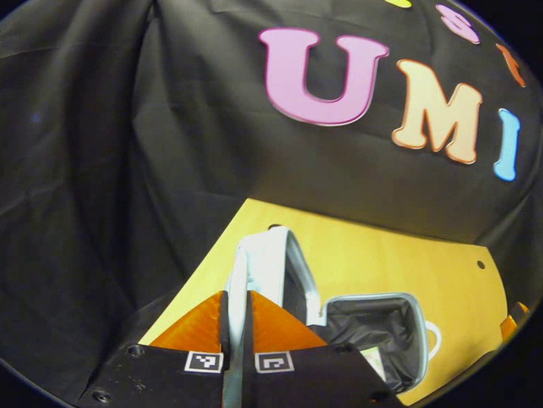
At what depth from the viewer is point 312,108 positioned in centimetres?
51.9

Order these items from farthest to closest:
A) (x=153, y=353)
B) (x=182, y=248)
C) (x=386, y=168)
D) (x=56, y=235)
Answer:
(x=182, y=248), (x=386, y=168), (x=56, y=235), (x=153, y=353)

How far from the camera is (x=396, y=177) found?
578 millimetres

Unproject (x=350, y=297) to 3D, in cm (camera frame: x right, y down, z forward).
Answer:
(16.1, 20.5, 38.0)

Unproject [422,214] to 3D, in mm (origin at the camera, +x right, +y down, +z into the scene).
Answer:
(518, 42, 621)

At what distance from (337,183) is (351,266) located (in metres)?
0.272

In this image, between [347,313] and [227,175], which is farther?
[227,175]

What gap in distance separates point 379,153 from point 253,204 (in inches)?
17.88

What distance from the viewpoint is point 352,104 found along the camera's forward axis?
0.487 metres

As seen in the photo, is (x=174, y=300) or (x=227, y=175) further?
(x=227, y=175)

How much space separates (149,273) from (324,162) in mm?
855

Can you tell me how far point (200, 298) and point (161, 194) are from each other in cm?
50.2

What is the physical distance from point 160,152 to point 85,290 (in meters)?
0.610

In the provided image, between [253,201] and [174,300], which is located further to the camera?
[253,201]

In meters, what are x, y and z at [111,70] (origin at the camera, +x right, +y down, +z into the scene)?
(-0.431, -0.433, 0.386)

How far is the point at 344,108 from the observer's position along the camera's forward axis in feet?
1.633

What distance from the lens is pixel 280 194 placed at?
0.714 metres

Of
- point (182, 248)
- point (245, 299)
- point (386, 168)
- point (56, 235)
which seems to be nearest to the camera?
point (245, 299)

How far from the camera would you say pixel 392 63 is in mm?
387

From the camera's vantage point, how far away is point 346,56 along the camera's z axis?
1.345 feet

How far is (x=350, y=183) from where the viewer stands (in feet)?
2.058

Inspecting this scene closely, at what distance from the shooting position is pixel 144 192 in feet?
2.326

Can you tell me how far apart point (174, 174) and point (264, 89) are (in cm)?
46.0
